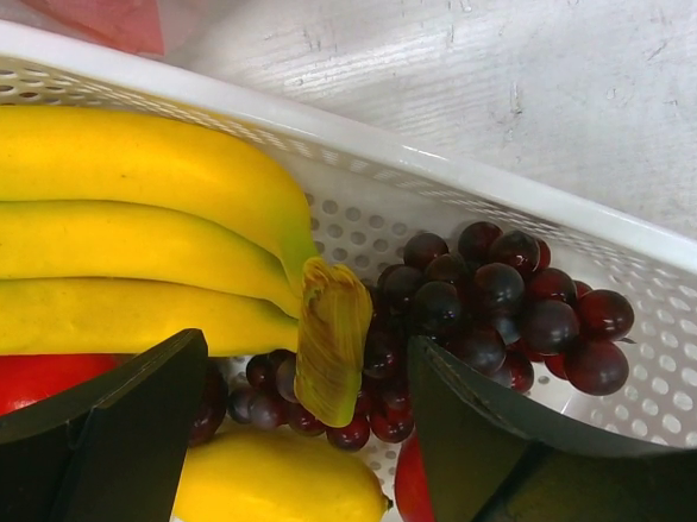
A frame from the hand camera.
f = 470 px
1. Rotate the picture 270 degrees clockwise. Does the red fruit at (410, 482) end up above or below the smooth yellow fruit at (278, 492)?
above
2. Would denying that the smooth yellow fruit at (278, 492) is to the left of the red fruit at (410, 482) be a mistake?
yes
